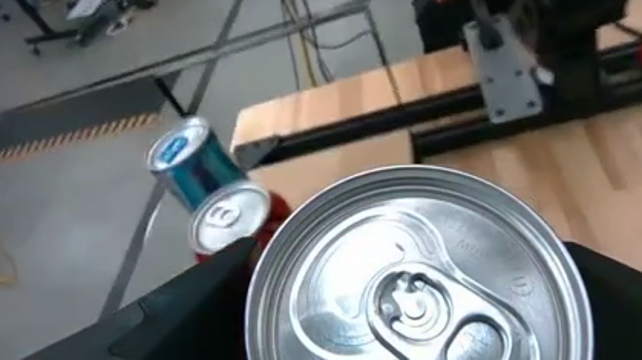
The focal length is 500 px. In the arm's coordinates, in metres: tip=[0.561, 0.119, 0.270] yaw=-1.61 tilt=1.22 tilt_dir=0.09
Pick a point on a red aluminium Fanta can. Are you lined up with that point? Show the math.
Red aluminium Fanta can: pixel (422, 308)
Going straight down, the gripper lands at: (408, 261)
Error right in the picture: about 0.006 m
Error up in the picture: about -0.025 m
Picture right, in the arm's axes = (cos(yaw), sin(yaw)) = (cos(-1.61), sin(-1.61)) = (-0.039, -0.999)
Picture up, in the arm's axes = (-sin(yaw), cos(yaw)) = (0.999, -0.039)
Move = error right * picture right + error up * picture up = 0.006 * (-0.039, -0.999) + (-0.025) * (0.999, -0.039) = (-0.025, -0.005) m
Target = tip + move = (0.561, 0.119) + (-0.025, -0.005) = (0.536, 0.114) m
Distance to move = sqrt((-0.025)^2 + (-0.005)^2) = 0.025 m
Lined up (within 0.02 m)? 0.025 >= 0.02, so no
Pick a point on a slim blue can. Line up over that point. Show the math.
Slim blue can: pixel (187, 158)
Going straight down, the gripper lands at: (408, 261)
Error right in the picture: about -0.165 m
Error up in the picture: about 0.191 m
Picture right, in the arm's axes = (cos(yaw), sin(yaw)) = (cos(-1.61), sin(-1.61)) = (-0.039, -0.999)
Picture up, in the arm's axes = (-sin(yaw), cos(yaw)) = (0.999, -0.039)
Move = error right * picture right + error up * picture up = -0.165 * (-0.039, -0.999) + 0.191 * (0.999, -0.039) = (0.197, 0.157) m
Target = tip + move = (0.561, 0.119) + (0.197, 0.157) = (0.758, 0.276) m
Distance to move = sqrt(0.197^2 + 0.157^2) = 0.252 m
Already lined up (within 0.02 m)? 0.252 >= 0.02, so no
